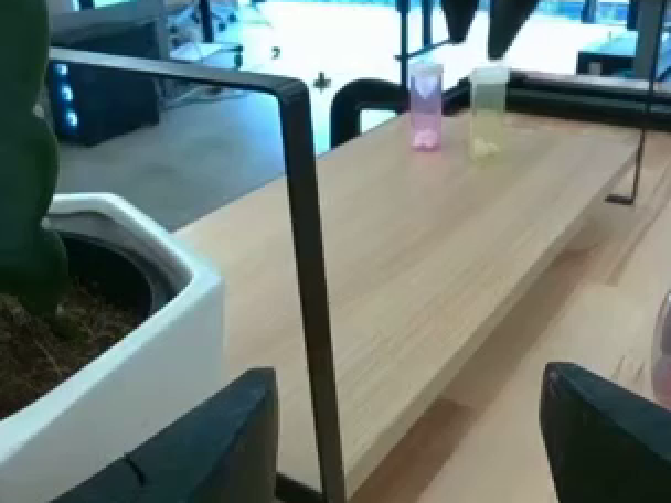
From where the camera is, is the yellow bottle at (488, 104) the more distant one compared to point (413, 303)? yes
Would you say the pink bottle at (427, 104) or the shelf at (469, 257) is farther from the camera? The pink bottle.
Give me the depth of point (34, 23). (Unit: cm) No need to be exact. 15 cm, roughly.
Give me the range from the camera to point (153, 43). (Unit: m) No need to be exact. That's 3.61 m.
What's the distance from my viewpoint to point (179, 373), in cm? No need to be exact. Somewhere near 16 cm.
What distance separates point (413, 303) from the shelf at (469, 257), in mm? Best guess: 56 mm.
